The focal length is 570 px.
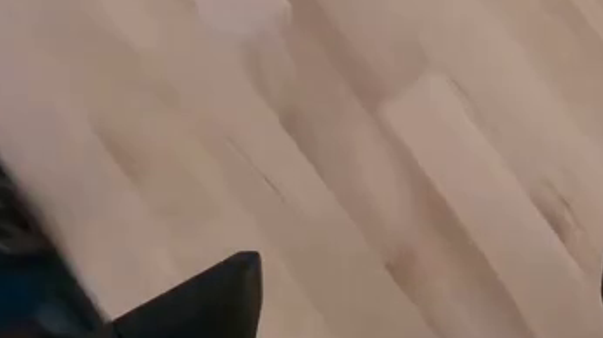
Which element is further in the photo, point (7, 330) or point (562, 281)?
point (7, 330)

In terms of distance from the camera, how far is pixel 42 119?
0.363 m

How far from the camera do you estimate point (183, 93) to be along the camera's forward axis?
351mm

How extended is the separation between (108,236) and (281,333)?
11.6cm

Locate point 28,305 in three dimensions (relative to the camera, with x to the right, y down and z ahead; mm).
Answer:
(-152, 78, 343)

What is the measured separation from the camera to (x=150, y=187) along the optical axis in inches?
13.70

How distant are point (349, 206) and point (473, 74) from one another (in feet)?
0.353

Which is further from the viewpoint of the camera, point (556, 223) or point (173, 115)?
point (173, 115)

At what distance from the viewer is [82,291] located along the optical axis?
347 millimetres

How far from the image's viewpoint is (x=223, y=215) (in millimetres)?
340

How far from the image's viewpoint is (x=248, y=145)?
342mm

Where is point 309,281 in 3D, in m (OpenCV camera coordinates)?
(0.006, 0.065, 0.328)

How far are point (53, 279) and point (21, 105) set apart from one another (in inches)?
4.20

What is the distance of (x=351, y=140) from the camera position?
1.092 feet

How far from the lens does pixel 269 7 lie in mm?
349

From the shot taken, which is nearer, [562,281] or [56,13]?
[562,281]

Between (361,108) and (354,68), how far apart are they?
25mm

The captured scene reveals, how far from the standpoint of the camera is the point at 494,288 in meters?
0.311

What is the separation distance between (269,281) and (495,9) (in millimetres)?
210

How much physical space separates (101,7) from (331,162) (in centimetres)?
17.1

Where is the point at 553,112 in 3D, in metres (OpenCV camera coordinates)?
(0.149, -0.034, 0.316)
